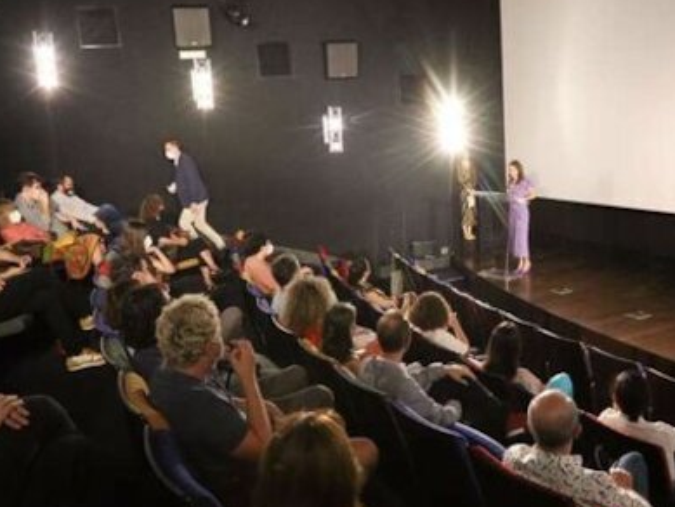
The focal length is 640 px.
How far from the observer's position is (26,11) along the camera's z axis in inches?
277

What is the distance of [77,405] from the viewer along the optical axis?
155 inches

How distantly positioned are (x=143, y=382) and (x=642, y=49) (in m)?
6.07

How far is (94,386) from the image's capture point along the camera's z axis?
420 centimetres

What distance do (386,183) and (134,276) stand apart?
5326 mm

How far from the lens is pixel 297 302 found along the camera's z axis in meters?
3.41

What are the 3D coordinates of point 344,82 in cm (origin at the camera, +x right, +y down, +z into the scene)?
(11, -232, 849)

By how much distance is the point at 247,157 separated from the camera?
8200 millimetres

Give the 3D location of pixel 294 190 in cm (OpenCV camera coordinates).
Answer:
(-56, -86, 849)

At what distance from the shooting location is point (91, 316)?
5.32 metres

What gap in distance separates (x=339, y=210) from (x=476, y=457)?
6.87m

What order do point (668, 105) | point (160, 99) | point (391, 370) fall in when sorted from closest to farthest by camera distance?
point (391, 370)
point (668, 105)
point (160, 99)

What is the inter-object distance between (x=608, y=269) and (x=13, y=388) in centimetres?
581

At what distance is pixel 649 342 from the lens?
4814mm

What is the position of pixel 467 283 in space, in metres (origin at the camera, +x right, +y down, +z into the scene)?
(1.59, 0.35, 7.70)

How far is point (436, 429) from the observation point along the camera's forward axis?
7.11 ft

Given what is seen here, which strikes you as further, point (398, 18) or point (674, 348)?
point (398, 18)

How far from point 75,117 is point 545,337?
5897 mm

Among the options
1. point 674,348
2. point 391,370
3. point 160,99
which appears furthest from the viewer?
point 160,99

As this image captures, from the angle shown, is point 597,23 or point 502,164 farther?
point 502,164

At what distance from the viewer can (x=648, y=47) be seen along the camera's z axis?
6.26 metres

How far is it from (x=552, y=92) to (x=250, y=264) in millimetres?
5039

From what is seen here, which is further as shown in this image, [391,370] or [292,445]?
[391,370]
